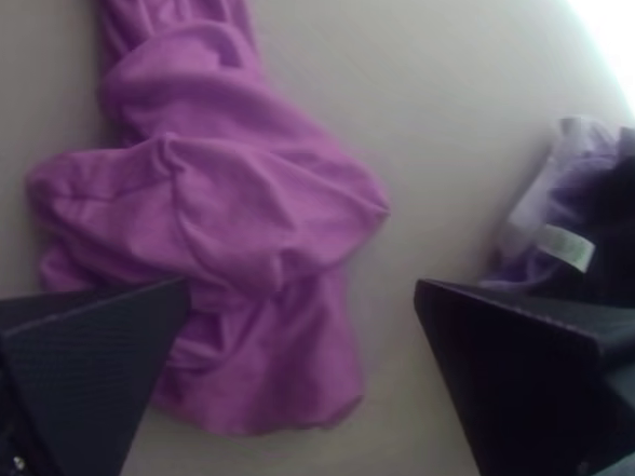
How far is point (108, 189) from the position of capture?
0.530 ft

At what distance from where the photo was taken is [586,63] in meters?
0.302

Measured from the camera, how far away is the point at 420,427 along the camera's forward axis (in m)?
0.244

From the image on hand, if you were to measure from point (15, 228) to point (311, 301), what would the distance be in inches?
8.03

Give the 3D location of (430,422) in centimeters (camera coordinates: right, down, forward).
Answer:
(8.4, 14.1, 24.6)

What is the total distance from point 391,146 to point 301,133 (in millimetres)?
74

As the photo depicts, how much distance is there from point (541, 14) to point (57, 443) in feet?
1.528

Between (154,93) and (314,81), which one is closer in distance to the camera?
(154,93)

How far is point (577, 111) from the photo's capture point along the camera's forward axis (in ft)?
0.955

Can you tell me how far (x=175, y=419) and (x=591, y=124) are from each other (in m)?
0.389

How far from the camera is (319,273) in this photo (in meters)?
0.187

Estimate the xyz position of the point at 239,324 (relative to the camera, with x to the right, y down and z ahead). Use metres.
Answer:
(-0.037, 0.042, 0.173)

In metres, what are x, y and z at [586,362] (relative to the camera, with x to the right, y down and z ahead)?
(0.043, 0.021, 0.045)

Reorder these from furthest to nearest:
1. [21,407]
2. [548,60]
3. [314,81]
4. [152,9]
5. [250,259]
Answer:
[548,60], [314,81], [152,9], [250,259], [21,407]

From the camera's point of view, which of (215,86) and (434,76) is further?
(434,76)

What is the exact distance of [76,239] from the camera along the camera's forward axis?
0.159m

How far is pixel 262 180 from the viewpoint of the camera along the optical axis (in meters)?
0.173

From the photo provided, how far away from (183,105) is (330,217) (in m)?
0.100

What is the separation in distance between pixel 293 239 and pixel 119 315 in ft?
0.347

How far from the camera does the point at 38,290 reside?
0.635ft

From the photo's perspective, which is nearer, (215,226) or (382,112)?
(215,226)

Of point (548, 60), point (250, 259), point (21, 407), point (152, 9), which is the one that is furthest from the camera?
point (548, 60)

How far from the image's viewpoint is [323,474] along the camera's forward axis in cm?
22.8
